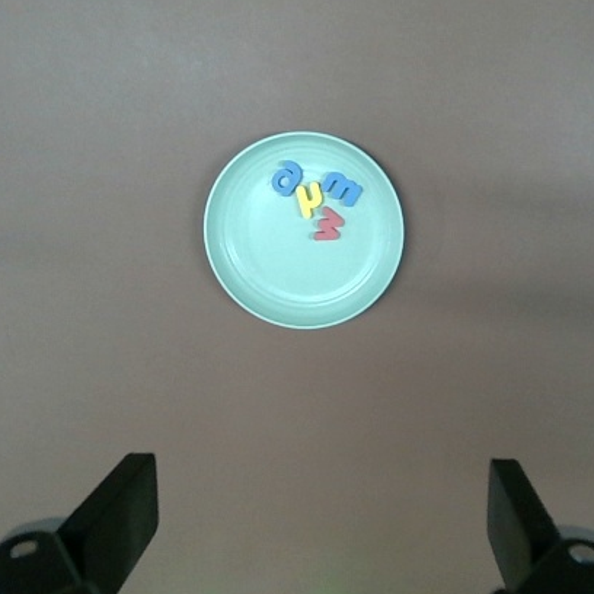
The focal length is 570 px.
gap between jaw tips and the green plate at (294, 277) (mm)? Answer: 436 mm
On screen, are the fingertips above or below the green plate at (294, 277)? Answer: below
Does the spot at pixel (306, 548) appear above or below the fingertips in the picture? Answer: below
